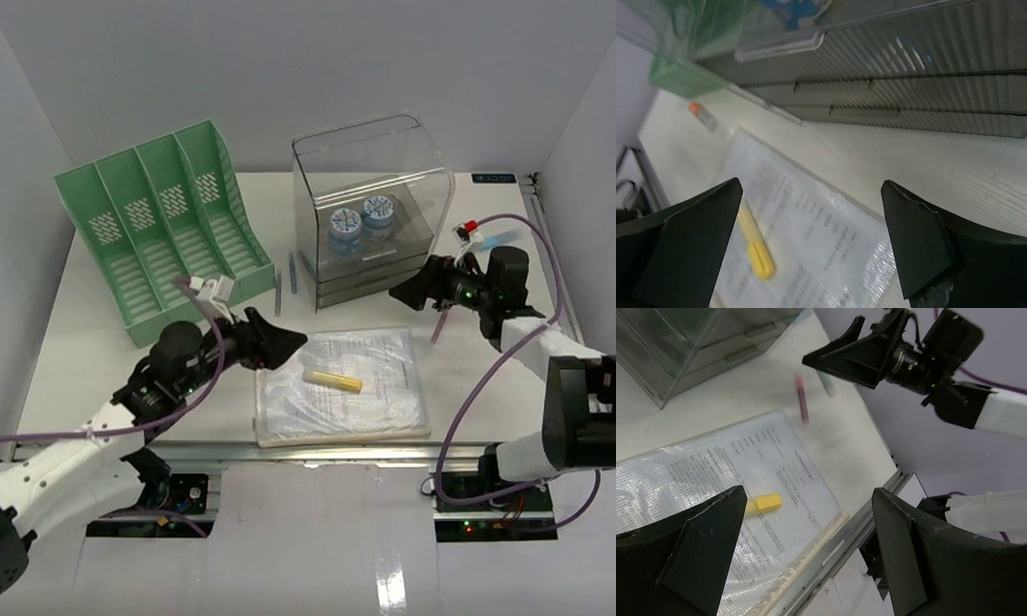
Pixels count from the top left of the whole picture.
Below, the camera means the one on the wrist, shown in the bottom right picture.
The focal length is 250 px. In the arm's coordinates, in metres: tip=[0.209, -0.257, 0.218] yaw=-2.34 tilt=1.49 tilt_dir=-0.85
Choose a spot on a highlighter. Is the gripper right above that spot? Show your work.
Highlighter: at (760, 503)
Going straight down, the gripper lands at: (684, 550)
Error right in the picture ≈ 0.075 m
Error up in the picture ≈ 0.072 m
Picture right, in the arm's axes = (cos(yaw), sin(yaw)) = (cos(-2.34), sin(-2.34)) = (-0.696, -0.718)
Picture up, in the arm's axes = (-sin(yaw), cos(yaw)) = (0.718, -0.696)
Move = error right × picture right + error up × picture up = 0.075 × (-0.696, -0.718) + 0.072 × (0.718, -0.696) = (-0.001, -0.104) m
Goal = tip + move = (0.209, -0.257) + (-0.001, -0.104) = (0.208, -0.361) m
Distance to move = √((-0.001)² + (-0.104)²) = 0.104 m
Lined up (within 0.02 m)? 0.104 ≥ 0.02, so no
